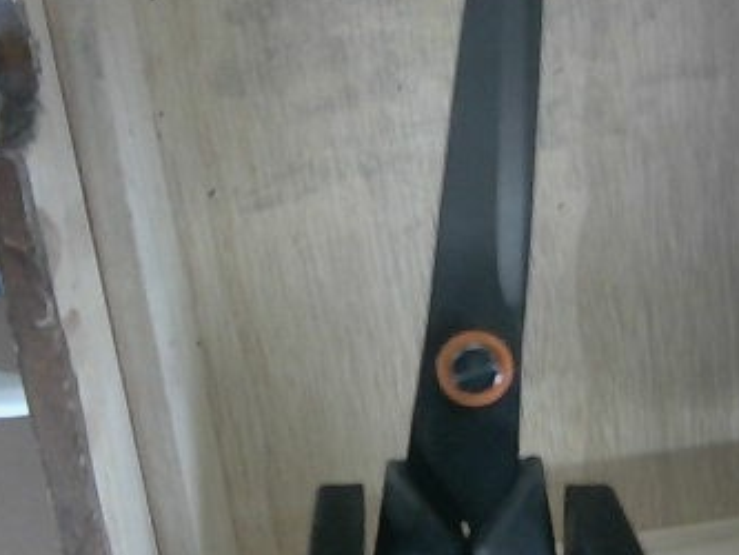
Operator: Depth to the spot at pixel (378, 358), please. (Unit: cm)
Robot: approximately 27.8 centimetres
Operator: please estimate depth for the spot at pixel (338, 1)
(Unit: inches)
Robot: approximately 10.2 inches
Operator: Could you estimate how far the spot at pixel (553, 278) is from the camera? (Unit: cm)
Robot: approximately 27.2 centimetres
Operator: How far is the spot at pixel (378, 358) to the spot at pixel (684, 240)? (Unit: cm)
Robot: approximately 8.6 centimetres
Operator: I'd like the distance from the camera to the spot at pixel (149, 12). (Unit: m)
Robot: approximately 0.262 metres
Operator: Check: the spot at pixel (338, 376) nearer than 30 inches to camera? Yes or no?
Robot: yes
